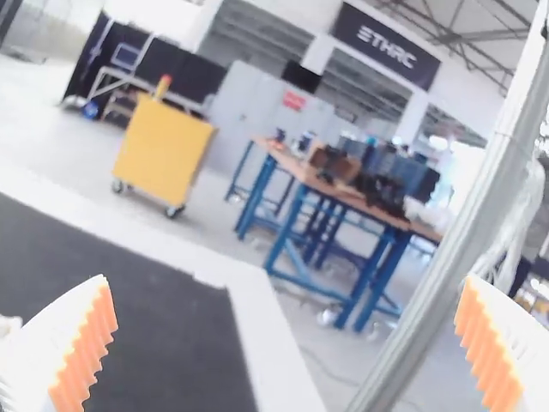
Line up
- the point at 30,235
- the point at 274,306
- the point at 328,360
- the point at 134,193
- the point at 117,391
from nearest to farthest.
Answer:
1. the point at 117,391
2. the point at 30,235
3. the point at 274,306
4. the point at 328,360
5. the point at 134,193

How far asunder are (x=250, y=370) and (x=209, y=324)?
0.129m

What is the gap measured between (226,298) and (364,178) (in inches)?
86.72

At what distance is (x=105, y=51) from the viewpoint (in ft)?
19.103

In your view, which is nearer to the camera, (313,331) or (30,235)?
(30,235)

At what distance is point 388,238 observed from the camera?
325.8 cm

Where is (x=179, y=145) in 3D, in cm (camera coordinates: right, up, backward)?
(-78.1, 54.7, -355.6)

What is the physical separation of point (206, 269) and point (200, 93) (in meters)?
5.400

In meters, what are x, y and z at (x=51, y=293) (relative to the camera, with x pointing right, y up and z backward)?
(-0.334, -0.113, -0.604)

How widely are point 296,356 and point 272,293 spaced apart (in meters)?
0.302

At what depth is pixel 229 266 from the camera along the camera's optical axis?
115.8 centimetres

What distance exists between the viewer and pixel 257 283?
1.126 meters

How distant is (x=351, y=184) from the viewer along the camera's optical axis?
9.821 ft

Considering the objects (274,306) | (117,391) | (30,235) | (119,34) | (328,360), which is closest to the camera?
(117,391)

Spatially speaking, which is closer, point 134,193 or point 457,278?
point 457,278

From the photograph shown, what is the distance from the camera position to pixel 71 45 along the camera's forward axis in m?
6.153

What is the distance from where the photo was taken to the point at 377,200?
3.046 meters

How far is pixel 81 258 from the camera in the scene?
2.525 ft

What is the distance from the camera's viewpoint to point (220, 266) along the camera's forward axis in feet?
3.685

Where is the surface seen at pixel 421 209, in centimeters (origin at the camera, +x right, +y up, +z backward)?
(100.5, 5.3, -326.7)

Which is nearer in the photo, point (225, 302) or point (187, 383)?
point (187, 383)

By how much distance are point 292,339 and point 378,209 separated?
84.82 inches

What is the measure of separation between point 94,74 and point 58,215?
18.911 ft
